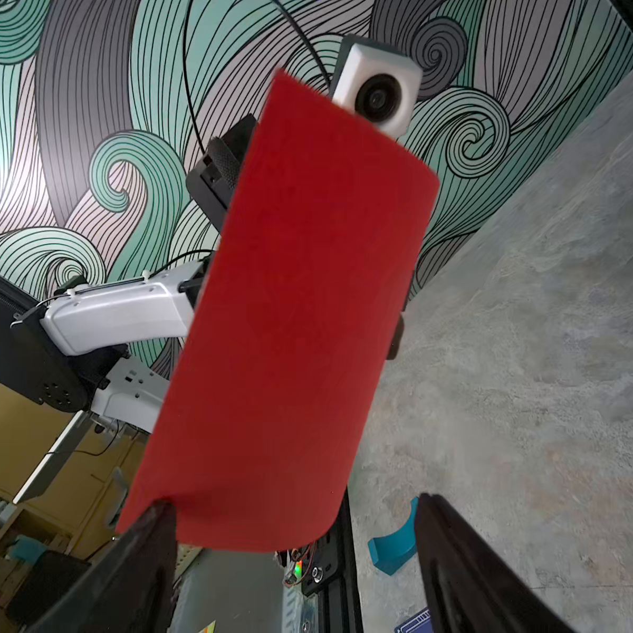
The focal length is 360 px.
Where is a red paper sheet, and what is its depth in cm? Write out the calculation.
Location: (365, 196)
Edges: (217, 548), (365, 121)
Size in the image = √((365 − 217)² + (548 − 121)²) = 452 px
Real size ≈ 11.1 cm
Depth = focal length × real size ÷ size in the image = 360 × 11.1 ÷ 452 = 8.8 cm
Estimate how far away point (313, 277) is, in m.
0.091
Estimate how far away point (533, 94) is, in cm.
58.1
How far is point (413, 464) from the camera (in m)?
0.430
